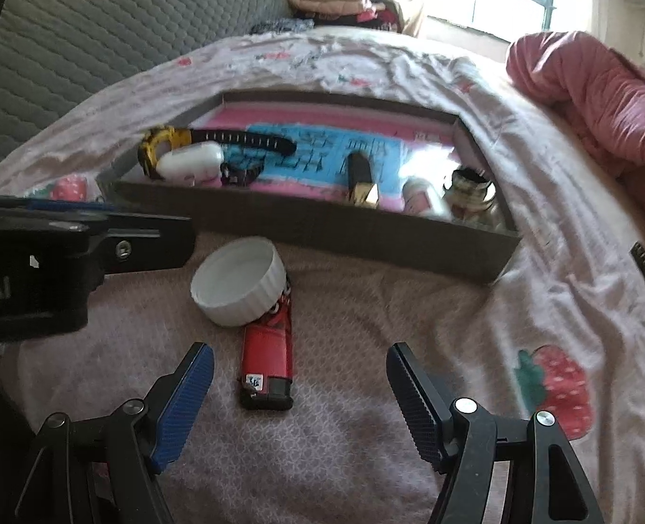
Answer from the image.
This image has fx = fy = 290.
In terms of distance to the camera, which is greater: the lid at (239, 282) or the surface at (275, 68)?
The surface at (275, 68) is farther.
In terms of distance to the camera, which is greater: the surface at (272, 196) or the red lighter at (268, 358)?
The surface at (272, 196) is farther.
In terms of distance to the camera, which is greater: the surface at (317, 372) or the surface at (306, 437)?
The surface at (317, 372) is farther.
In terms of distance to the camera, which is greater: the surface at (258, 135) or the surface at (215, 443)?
The surface at (258, 135) is farther.
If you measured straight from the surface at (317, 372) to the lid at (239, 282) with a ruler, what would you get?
Somewhere around 5.9 cm.
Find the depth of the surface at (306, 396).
Estimated at 12.2 cm.
